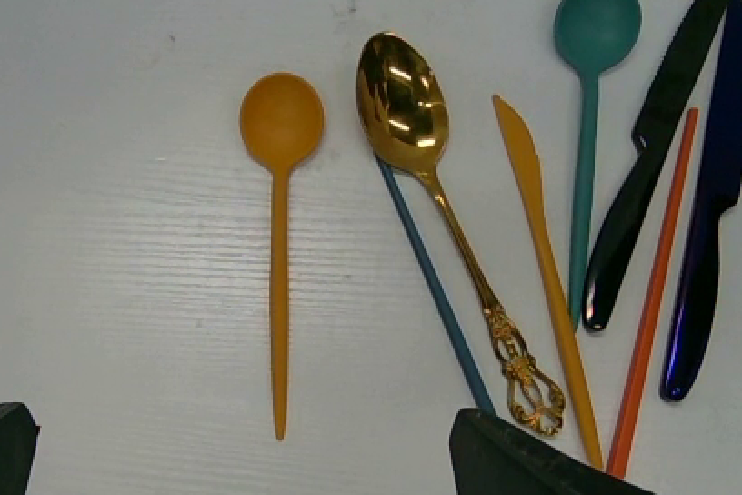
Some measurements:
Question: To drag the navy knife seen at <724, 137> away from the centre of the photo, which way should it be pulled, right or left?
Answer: right

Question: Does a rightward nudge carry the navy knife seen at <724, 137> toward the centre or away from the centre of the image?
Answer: away from the centre

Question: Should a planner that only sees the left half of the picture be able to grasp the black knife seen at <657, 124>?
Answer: no

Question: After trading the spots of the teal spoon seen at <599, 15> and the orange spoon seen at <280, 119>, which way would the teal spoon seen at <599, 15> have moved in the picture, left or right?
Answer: left

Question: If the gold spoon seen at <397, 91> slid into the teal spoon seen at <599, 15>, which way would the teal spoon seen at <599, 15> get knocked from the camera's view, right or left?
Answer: right

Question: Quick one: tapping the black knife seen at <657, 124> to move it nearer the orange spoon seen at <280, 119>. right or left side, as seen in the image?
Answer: right

